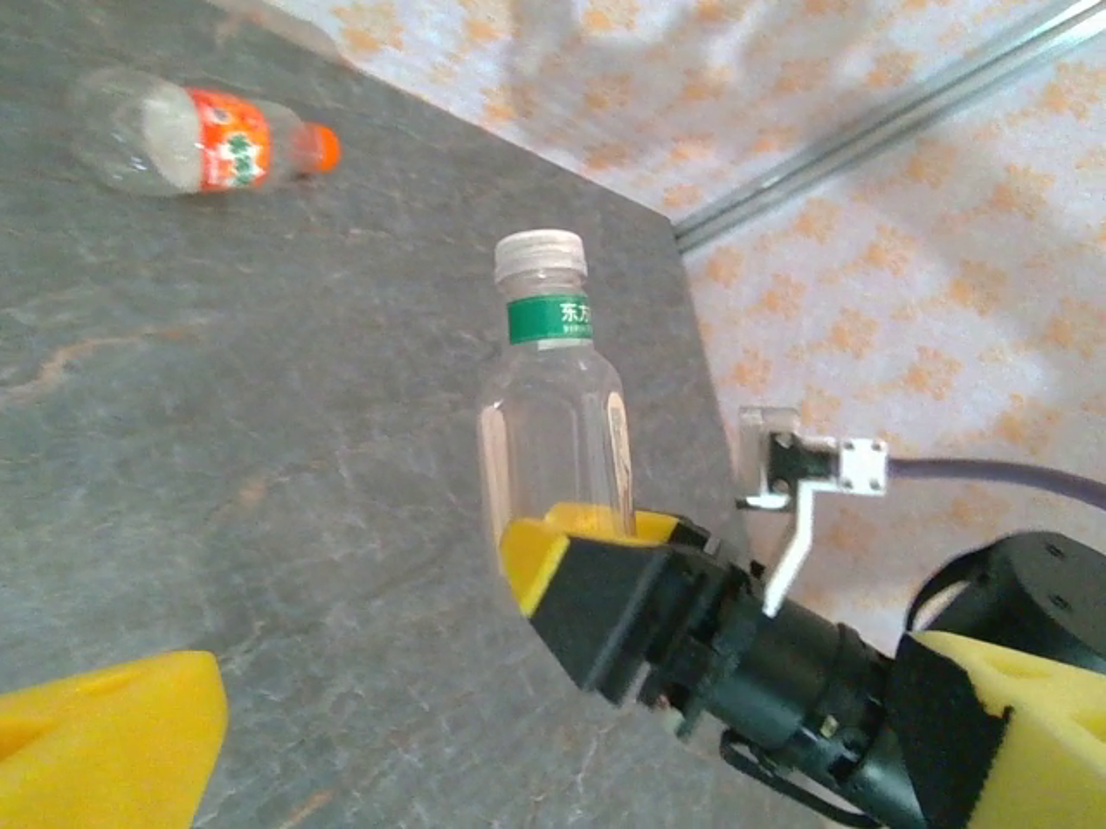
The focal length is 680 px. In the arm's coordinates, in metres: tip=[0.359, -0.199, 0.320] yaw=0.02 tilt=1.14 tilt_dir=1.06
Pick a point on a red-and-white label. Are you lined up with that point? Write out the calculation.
Red-and-white label: at (235, 151)
Spot straight below the gripper: (27, 720)
Gap right in the image ~ 0.007 m
Gap up in the image ~ 0.292 m
Image right, in the arm's axes = (cos(yaw), sin(yaw)) = (cos(0.02), sin(0.02)) = (1.000, 0.020)
Image up, in the arm's axes = (-sin(yaw), cos(yaw)) = (-0.020, 1.000)
Move = gap right * image right + gap up * image up = 0.007 * (1.000, 0.020) + 0.292 * (-0.020, 1.000) = (0.001, 0.292) m
Goal = tip + move = (0.359, -0.199) + (0.001, 0.292) = (0.360, 0.093) m
Length of the move = sqrt(0.001**2 + 0.292**2) = 0.292 m
Lined up (within 0.02 m)? 0.292 >= 0.02, so no
